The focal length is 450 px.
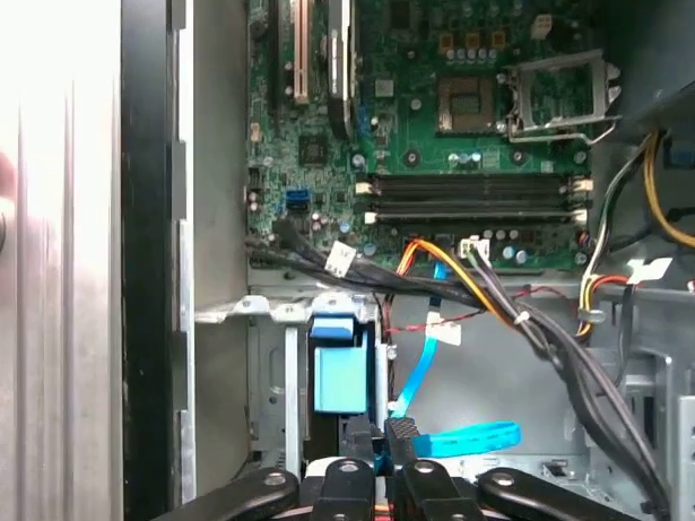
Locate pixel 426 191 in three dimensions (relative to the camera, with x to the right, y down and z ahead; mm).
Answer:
(55, -48, 314)

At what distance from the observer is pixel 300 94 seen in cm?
31.4

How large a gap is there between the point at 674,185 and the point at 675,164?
0.015 m

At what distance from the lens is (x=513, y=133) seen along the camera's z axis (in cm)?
31.1

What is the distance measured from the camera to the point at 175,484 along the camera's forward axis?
175mm

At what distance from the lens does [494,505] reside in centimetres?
10.5

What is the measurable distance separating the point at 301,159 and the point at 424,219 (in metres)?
0.099

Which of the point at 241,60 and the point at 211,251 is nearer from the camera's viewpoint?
the point at 211,251

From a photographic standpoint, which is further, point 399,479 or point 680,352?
point 680,352

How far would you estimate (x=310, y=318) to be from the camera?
0.187 meters

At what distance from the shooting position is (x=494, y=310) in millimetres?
265

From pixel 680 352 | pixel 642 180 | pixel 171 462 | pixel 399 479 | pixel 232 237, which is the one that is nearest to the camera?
pixel 399 479

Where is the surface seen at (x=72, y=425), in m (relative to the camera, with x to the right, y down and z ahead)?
(-0.222, 0.134, 0.358)

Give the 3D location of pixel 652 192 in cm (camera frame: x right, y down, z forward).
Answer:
(19.6, -4.4, 28.5)

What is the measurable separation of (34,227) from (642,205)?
18.43 inches

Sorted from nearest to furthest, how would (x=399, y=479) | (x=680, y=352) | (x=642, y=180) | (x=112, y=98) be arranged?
(x=399, y=479), (x=680, y=352), (x=642, y=180), (x=112, y=98)

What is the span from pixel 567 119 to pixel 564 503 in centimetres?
26.8

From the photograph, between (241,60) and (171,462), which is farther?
(241,60)

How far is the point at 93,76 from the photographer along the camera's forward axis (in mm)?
362

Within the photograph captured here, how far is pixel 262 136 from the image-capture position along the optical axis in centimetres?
32.9

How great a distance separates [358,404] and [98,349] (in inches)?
10.59

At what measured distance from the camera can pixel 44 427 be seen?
360 millimetres

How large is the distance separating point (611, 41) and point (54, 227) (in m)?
0.435
